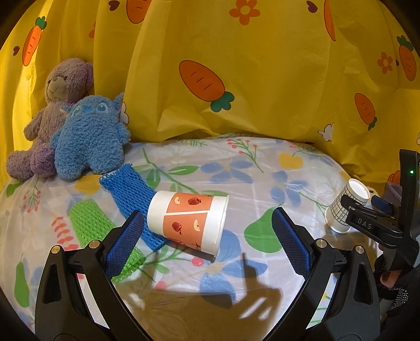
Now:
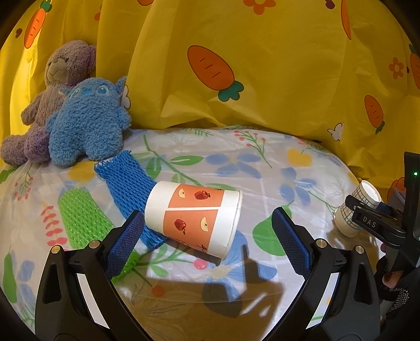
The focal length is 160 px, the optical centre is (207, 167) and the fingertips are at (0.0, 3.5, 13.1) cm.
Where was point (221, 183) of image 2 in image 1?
[214, 190]
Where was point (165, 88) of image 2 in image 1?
[160, 103]
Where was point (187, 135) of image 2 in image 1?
[183, 146]
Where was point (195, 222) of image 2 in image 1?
[189, 224]
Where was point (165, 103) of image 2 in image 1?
[161, 117]
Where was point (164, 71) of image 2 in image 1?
[158, 89]
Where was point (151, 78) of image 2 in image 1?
[147, 95]
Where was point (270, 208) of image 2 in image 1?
[261, 210]
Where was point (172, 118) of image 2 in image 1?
[168, 131]
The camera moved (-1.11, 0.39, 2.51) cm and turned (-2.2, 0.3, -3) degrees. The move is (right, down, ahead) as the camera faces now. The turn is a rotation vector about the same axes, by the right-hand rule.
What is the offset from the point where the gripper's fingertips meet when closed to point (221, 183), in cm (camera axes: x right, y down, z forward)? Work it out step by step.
Match in image 1: (214, 190)
Lens distortion: small
Without the rotation = (214, 190) rotated by (2.2, -0.3, 3) degrees = (212, 184)
Shift in x = 212 − 221 = -9 px, too small to triangulate
Depth ≈ 24.5 cm
Right of the camera ≈ 2.0 cm
Down from the camera ≈ 2.6 cm
Offset = (right, down, depth) − fingertips = (2.0, 2.6, 24.5) − (0.0, 3.5, 13.1) = (2.0, -0.9, 11.4) cm
Between the fingers? no
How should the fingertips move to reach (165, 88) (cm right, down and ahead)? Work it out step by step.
Match in image 1: (160, 103)
Lens distortion: too large to triangulate
Depth ≈ 27.1 cm
Right of the camera ≈ -8.1 cm
Down from the camera ≈ -15.0 cm
Offset = (right, down, depth) − fingertips = (-8.1, -15.0, 27.1) − (0.0, 3.5, 13.1) = (-8.1, -18.5, 14.0) cm
Between the fingers? no
